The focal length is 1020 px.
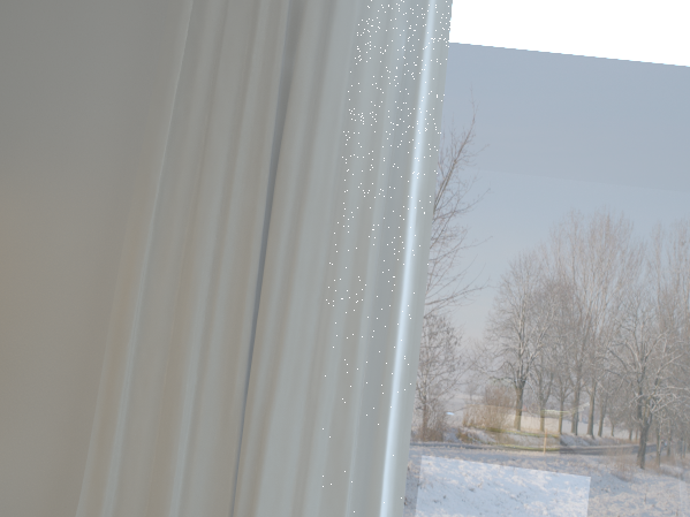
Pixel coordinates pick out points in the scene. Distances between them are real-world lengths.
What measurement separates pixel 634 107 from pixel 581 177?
23 centimetres

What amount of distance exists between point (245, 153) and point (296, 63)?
0.83 ft

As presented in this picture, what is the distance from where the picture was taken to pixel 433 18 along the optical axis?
2505mm

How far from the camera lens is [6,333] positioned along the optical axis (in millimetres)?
2579

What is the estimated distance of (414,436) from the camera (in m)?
2.57

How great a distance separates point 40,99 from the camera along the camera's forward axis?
2.61m

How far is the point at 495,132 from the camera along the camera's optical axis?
2609 mm

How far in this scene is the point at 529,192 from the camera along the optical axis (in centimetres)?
259

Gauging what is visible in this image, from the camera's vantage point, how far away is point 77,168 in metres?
2.59

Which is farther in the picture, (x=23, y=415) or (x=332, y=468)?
(x=23, y=415)

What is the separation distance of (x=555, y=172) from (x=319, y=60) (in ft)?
2.18

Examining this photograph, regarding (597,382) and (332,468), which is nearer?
(332,468)

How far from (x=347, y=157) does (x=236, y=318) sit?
0.47 meters

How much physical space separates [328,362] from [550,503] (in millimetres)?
669

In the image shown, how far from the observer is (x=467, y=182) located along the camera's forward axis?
2.61m

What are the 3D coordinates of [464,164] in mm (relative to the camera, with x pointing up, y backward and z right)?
(244, -2612, 309)

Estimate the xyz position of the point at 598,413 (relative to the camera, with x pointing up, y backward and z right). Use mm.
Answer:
(-387, -2542, 631)

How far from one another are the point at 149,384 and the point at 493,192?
3.21 feet

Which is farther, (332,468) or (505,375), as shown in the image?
(505,375)

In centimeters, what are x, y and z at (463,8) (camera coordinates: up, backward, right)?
(65, -264, 31)

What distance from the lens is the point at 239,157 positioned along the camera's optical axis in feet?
8.15
